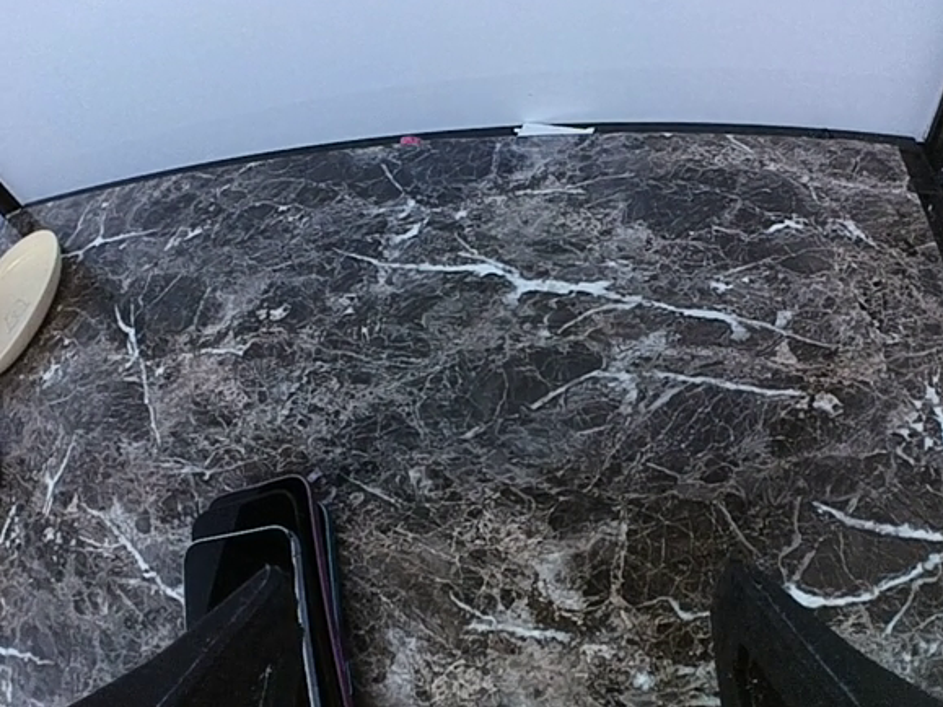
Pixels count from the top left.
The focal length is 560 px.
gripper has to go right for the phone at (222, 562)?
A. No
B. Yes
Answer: A
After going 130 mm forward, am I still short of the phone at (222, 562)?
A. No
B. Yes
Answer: A
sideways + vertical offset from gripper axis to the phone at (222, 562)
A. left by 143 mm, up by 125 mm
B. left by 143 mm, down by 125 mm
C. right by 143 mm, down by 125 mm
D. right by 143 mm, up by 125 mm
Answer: B
